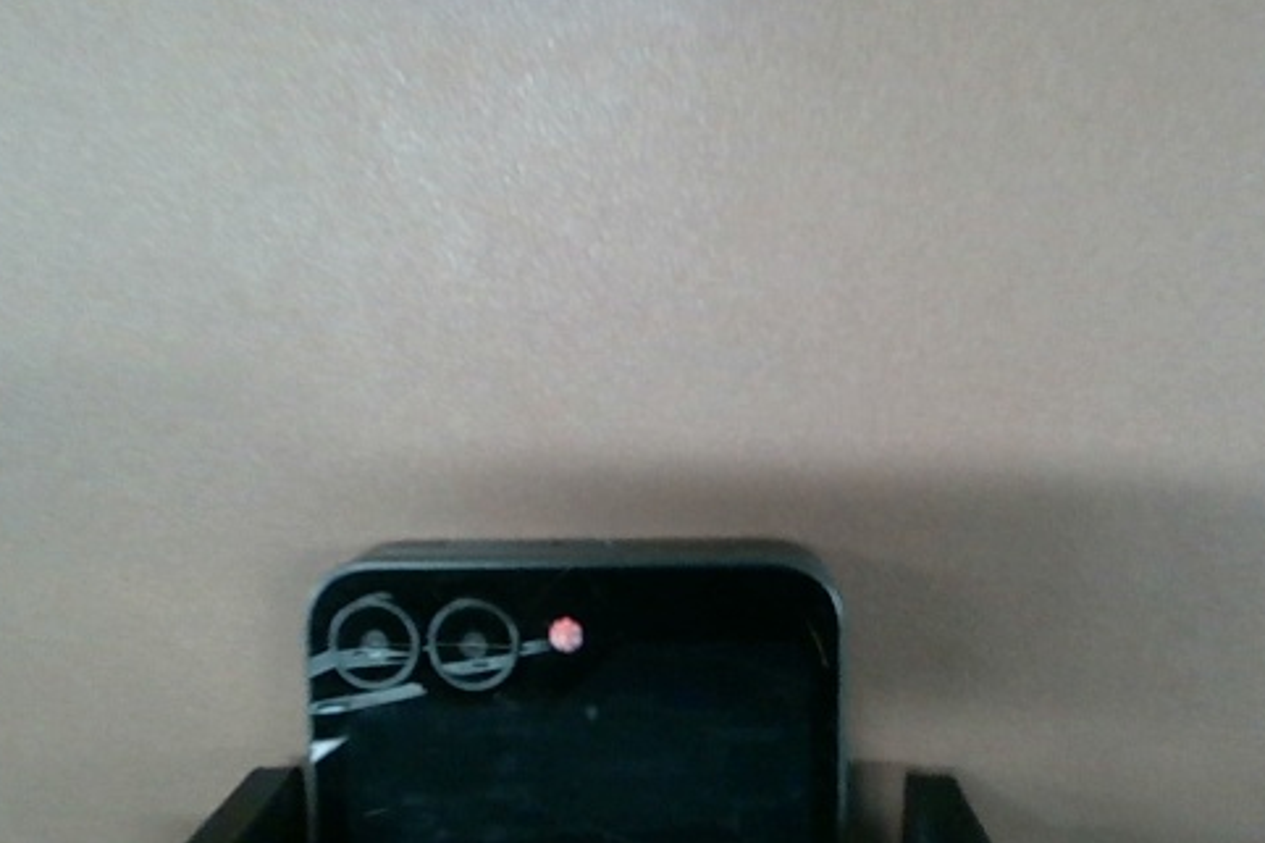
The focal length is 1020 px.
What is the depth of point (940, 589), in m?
0.145
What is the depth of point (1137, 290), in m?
0.142
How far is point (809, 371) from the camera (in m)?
0.145
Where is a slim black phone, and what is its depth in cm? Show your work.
Pixel: (578, 765)
Endpoints: (311, 798), (841, 798)
Size in pixels = 841 - 311 = 530 px
Actual size ≈ 7.1 cm
Distance from the camera = focal length × actual size / size in pixels = 1020 × 7.1 / 530 = 13.7 cm
